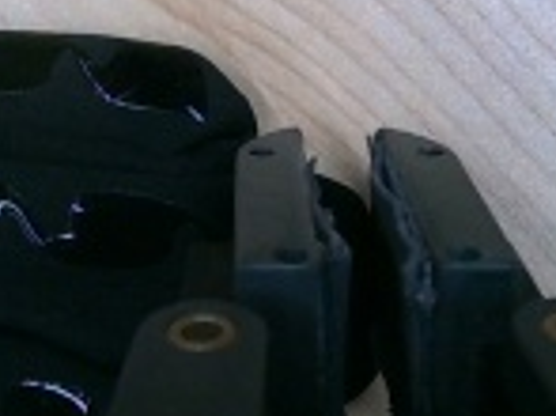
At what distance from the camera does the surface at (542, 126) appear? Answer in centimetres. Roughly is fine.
11cm
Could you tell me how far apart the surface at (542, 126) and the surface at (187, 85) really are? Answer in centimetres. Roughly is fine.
5cm
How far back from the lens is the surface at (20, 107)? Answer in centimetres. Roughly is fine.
10cm
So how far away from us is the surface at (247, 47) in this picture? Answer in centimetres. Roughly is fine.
12cm
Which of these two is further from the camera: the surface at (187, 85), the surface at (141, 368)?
The surface at (187, 85)
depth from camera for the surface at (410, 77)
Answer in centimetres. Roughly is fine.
12cm
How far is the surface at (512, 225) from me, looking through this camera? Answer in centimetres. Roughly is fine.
11cm
